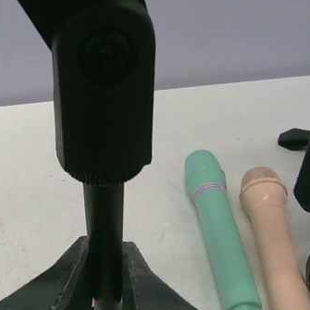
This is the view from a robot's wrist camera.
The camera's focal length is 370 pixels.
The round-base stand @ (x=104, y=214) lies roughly 1.6 in from the fingertips.
